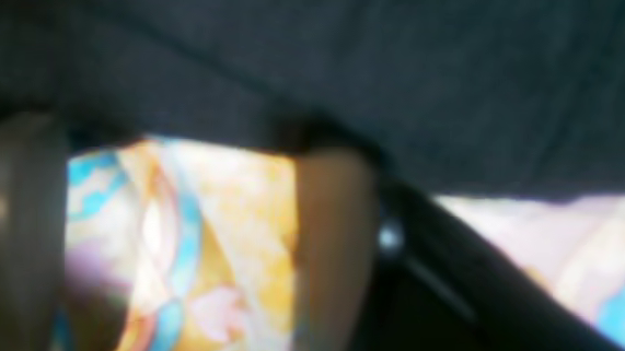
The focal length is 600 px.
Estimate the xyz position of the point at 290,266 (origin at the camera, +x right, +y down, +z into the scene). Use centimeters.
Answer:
(-0.5, 1.8, 12.2)

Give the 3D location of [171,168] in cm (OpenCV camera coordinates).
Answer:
(-2.9, -0.1, 11.9)

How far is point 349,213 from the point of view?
92 mm

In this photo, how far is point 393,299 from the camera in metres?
0.086

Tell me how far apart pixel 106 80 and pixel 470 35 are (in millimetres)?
64

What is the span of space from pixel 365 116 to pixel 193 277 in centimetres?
4.6

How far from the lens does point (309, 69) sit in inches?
4.36

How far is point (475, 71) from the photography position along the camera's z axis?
11.2 cm

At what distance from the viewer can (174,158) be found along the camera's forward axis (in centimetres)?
11.8

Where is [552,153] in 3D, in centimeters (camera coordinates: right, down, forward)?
(3.9, -0.4, 11.3)

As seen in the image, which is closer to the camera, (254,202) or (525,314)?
(525,314)

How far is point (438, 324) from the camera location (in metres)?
0.078

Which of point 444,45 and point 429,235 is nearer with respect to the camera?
point 429,235

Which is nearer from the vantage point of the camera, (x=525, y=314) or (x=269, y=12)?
(x=525, y=314)

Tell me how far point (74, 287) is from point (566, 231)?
0.093m

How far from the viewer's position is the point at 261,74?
0.110 m

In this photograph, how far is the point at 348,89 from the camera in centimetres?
11.1

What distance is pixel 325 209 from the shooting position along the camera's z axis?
0.100 meters

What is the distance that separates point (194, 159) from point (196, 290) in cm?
2.7

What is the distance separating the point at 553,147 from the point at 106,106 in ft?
0.255

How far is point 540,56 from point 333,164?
1.62 inches
